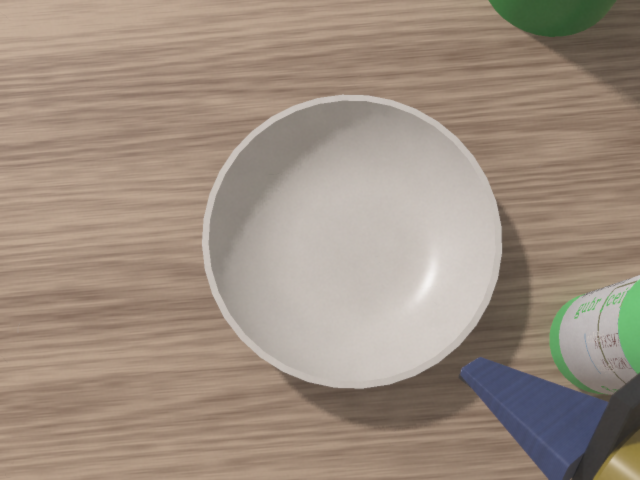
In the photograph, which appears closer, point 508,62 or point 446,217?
point 446,217

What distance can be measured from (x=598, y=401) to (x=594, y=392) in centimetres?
12.8

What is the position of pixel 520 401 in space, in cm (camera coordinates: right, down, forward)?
(6.1, 4.9, 21.5)

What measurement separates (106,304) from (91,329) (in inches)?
0.55

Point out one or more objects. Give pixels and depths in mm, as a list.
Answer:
- bowl (352,241): 350 mm

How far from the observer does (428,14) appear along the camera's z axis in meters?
0.378

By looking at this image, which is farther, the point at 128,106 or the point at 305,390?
the point at 128,106

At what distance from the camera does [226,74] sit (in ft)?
1.220

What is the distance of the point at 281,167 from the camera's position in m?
0.349

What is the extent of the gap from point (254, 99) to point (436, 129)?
99 millimetres

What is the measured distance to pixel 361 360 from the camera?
0.326 metres

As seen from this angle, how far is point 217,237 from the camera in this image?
12.98 inches

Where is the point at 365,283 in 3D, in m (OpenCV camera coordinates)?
(0.022, 0.021, 0.345)

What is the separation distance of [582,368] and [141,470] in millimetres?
208

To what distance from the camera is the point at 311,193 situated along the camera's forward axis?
1.163 ft

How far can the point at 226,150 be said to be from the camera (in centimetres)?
36.4

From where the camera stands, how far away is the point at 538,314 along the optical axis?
1.135 feet

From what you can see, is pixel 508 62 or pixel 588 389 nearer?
pixel 588 389
